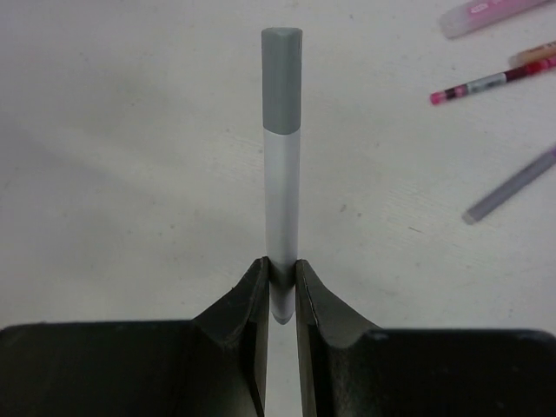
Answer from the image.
Is the spot at [404, 153] set back farther from the camera than the spot at [229, 311]?
(A) Yes (B) No

(A) Yes

Which sits further from the lens, the spot at [23, 338] or the spot at [37, 313]?
(A) the spot at [37, 313] (B) the spot at [23, 338]

(A) the spot at [37, 313]

Give me the range from the camera to the spot at [453, 274].
(A) 4 inches (B) 11 inches (C) 5 inches (D) 8 inches

(B) 11 inches

For the spot at [205, 188] and the spot at [64, 33], whose distance to the camera is larger?
(A) the spot at [205, 188] (B) the spot at [64, 33]

(B) the spot at [64, 33]

What's the distance between the spot at [404, 153] and the spot at [453, 274]?
(A) 4 inches (B) 2 inches

(A) 4 inches

Estimate the real-world distance between the spot at [23, 338] and the spot at [64, 33].
(A) 19 inches (B) 30 inches (C) 47 inches

(A) 19 inches

Any idea how far the spot at [37, 313] is from the spot at [229, 311]?
(A) 31 inches (B) 15 inches (C) 8 inches (D) 4 inches

(B) 15 inches

